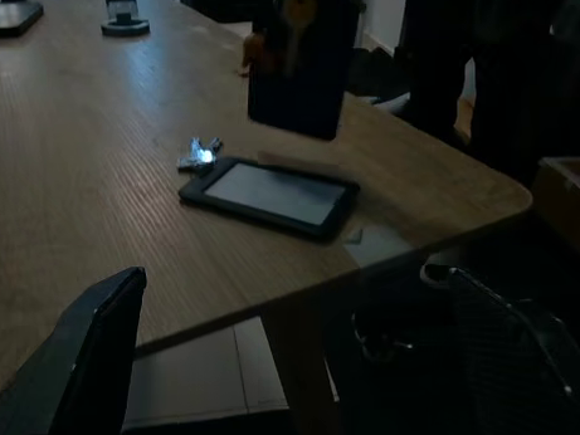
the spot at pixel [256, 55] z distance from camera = 0.358 metres
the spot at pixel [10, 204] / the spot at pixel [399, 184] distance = 0.264 metres
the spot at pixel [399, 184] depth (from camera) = 0.366 metres
